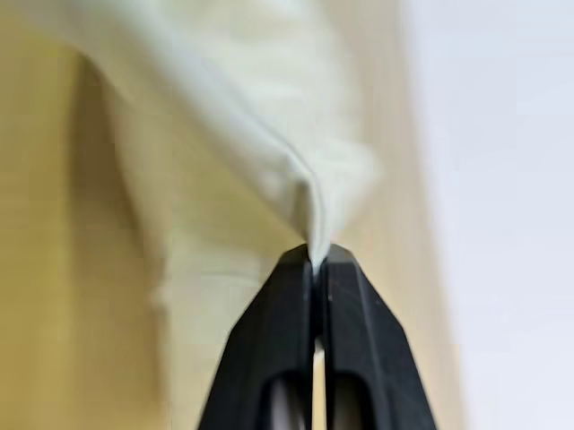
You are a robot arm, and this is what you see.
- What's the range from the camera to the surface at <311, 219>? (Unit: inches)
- Somewhere near 3.3 inches.
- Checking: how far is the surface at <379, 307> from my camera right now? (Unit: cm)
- Roughly 6.4 centimeters.
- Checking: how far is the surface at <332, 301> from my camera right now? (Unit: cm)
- Somewhere near 6.4 centimeters.
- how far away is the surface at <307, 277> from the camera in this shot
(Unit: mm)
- Estimated at 70 millimeters.
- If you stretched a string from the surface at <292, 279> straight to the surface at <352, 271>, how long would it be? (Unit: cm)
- 1.6 centimeters
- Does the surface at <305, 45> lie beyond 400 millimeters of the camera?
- Nope
